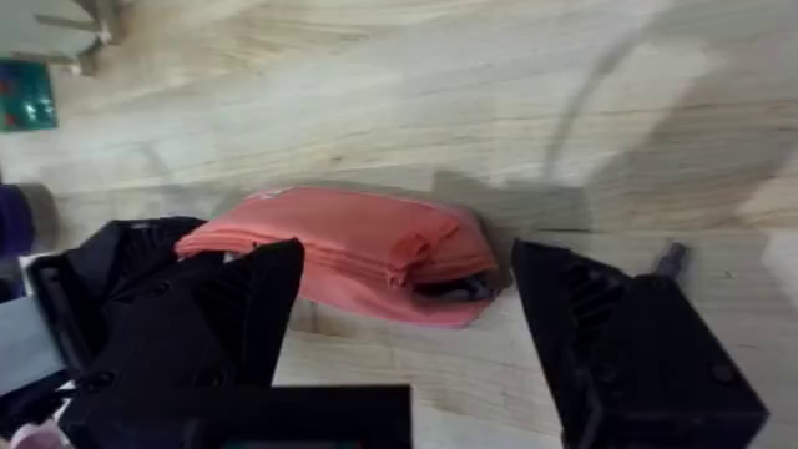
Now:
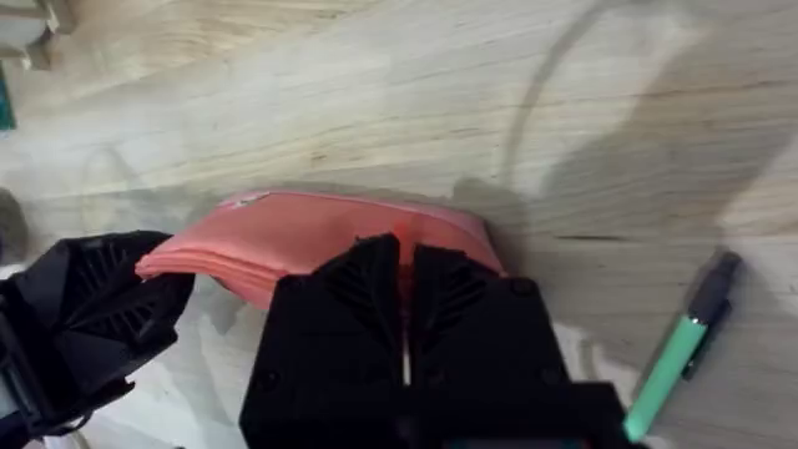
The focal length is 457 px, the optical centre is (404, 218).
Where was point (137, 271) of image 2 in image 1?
[177, 249]
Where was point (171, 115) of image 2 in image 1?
[206, 119]
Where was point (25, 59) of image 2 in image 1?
[75, 66]
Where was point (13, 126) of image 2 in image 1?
[55, 125]
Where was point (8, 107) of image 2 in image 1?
[52, 108]
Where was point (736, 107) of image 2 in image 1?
[681, 124]
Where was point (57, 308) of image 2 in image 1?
[107, 280]
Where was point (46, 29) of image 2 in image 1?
[97, 40]
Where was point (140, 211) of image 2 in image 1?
[170, 203]
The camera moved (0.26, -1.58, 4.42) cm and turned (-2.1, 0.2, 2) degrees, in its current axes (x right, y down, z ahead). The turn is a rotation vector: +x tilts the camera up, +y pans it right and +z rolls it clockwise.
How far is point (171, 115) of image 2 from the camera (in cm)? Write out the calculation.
Match in image 1: (206, 119)
Lens distortion: small
Corrected for the turn = (206, 119) rotated by (2.1, -0.2, -2) degrees = (199, 108)
Disparity in x = 199 − 171 = 28 px
Pixels from centre = 199 − 404 = -205 px
Depth = (focal length × move right − pixels from centre × move ahead) ÷ disparity = (457 × 0.26 − (-205) × 4.42) ÷ 28 = (118.82 − (-906.1)) ÷ 28 = 1024.92 ÷ 28 = 36.6 cm
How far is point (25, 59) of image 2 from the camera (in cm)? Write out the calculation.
Match in image 1: (75, 66)
Lens distortion: small
Corrected for the turn = (75, 66) rotated by (2.1, -0.2, -2) degrees = (63, 59)
Disparity in x = 63 − 25 = 38 px
Pixels from centre = 63 − 404 = -341 px
Depth = (focal length × move right − pixels from centre × move ahead) ÷ disparity = (457 × 0.26 − (-341) × 4.42) ÷ 38 = (118.82 − (-1507.22)) ÷ 38 = 1626.04 ÷ 38 = 42.8 cm
